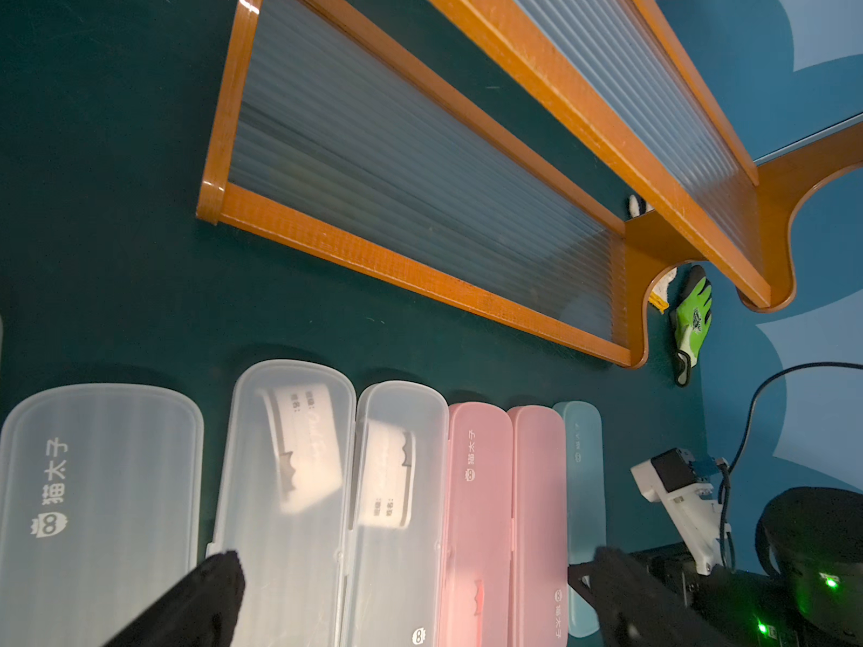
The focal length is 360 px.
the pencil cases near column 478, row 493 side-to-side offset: right: 4.7 cm
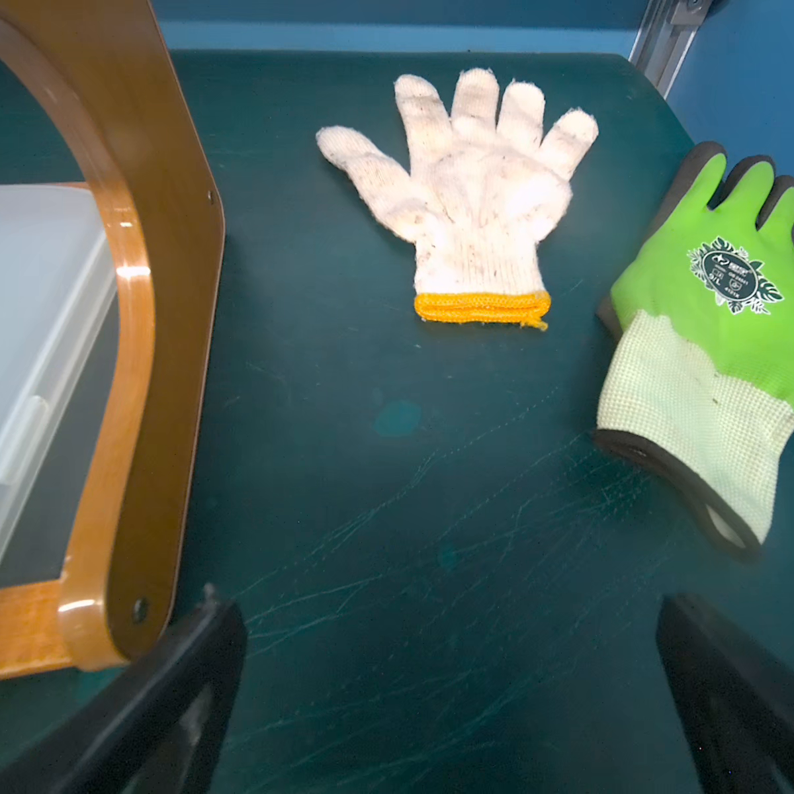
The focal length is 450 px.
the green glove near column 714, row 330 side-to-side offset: right: 12.1 cm
